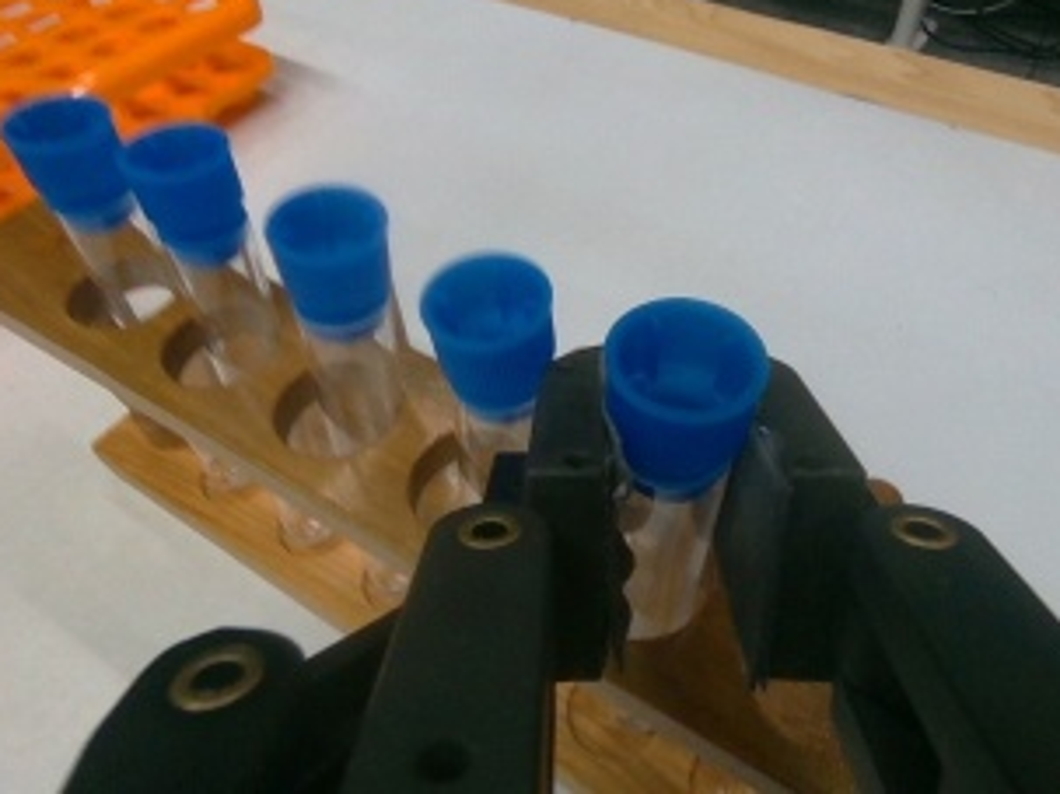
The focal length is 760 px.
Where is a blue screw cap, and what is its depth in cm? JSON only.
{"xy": [327, 222], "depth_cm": 10.7}
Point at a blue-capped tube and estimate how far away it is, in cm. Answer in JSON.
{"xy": [683, 348], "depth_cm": 8.5}
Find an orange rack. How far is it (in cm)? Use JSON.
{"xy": [110, 26], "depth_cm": 31.1}
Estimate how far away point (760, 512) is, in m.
0.076
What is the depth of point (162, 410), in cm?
13.7
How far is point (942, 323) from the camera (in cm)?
26.1
